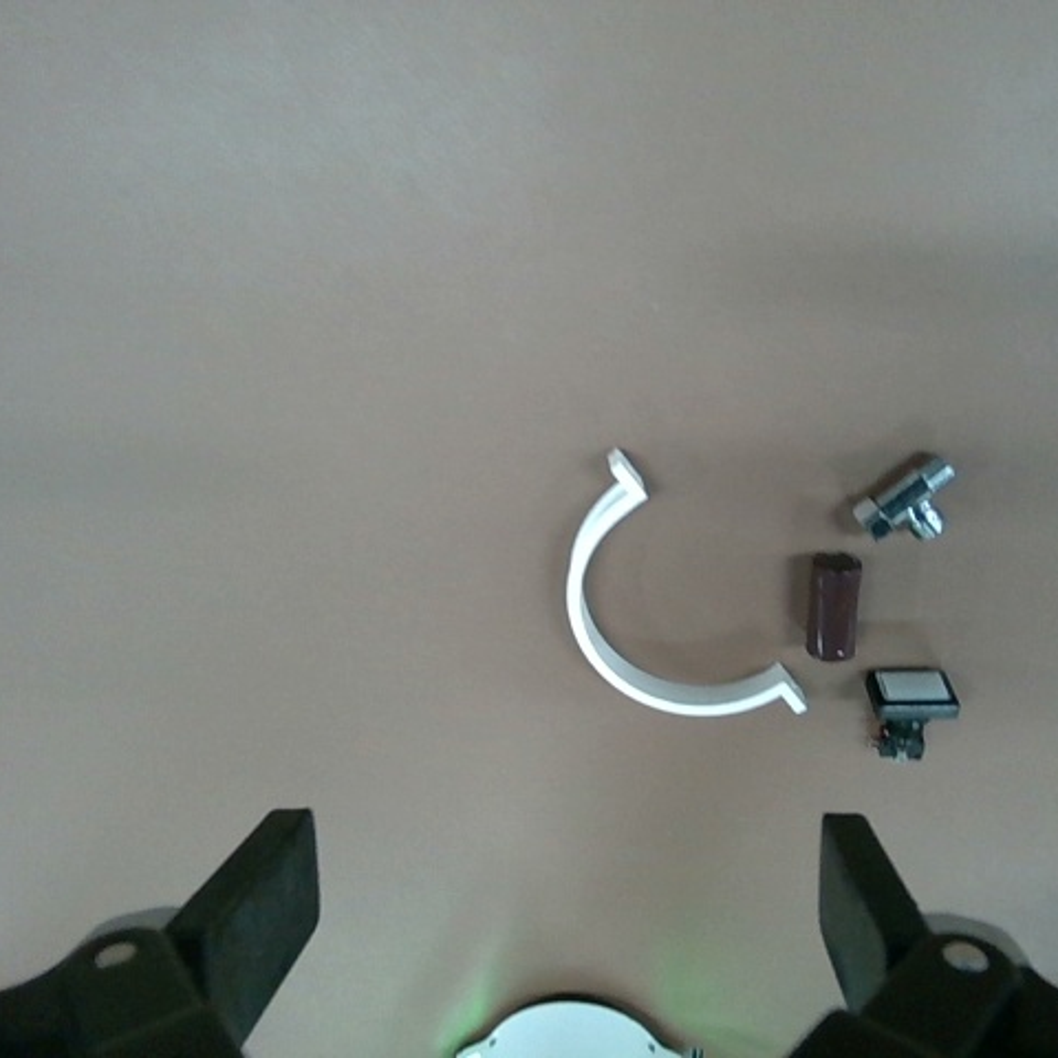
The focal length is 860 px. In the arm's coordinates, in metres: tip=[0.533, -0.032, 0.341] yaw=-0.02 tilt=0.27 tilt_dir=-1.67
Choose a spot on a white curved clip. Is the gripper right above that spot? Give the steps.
White curved clip: pixel (600, 655)
Spot straight below the gripper: (614, 437)
Error right in the picture ≈ -0.010 m
Error up in the picture ≈ -0.131 m
Picture right, in the arm's axes = (cos(yaw), sin(yaw)) = (cos(-0.02), sin(-0.02)) = (1.000, -0.020)
Picture up, in the arm's axes = (-sin(yaw), cos(yaw)) = (0.020, 1.000)
Move = error right × picture right + error up × picture up = -0.010 × (1.000, -0.020) + (-0.131) × (0.020, 1.000) = (-0.013, -0.131) m
Goal = tip + move = (0.533, -0.032) + (-0.013, -0.131) = (0.520, -0.163) m
Distance to move = √((-0.013)² + (-0.131)²) = 0.132 m
Lined up (within 0.02 m)? 0.132 ≥ 0.02, so no
